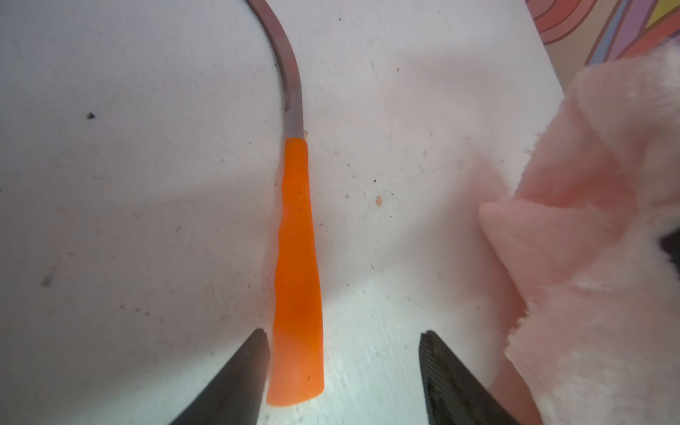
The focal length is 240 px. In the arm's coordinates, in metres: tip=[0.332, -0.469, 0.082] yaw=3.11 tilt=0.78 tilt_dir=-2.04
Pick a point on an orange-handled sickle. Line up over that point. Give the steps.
Orange-handled sickle: at (296, 257)
Where the gripper would land: (309, 319)
Offset right in the picture ≈ -0.009 m
Offset up in the picture ≈ 0.034 m
Picture right, in the arm's axes = (cos(yaw), sin(yaw)) = (cos(3.11), sin(3.11)) = (-1.000, 0.032)
Picture up, in the arm's axes = (-sin(yaw), cos(yaw)) = (-0.032, -1.000)
Move = offset right × picture right + offset up × picture up = -0.009 × (-1.000, 0.032) + 0.034 × (-0.032, -1.000) = (0.008, -0.034) m
Target = tip + move = (0.332, -0.469) + (0.008, -0.034) = (0.340, -0.503) m
Length of the move = √(0.008² + (-0.034)²) = 0.035 m
Lined up before moving (within 0.02 m)? 0.035 ≥ 0.02, so no
